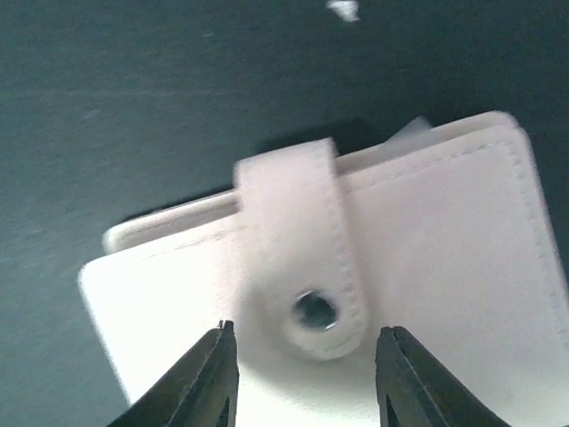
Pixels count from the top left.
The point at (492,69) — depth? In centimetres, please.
9.9 centimetres
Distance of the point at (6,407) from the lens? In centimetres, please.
13.4 centimetres
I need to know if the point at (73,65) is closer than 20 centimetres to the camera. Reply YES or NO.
YES
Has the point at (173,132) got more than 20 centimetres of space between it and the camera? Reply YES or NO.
NO
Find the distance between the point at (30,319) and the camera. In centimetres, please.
12.7 centimetres
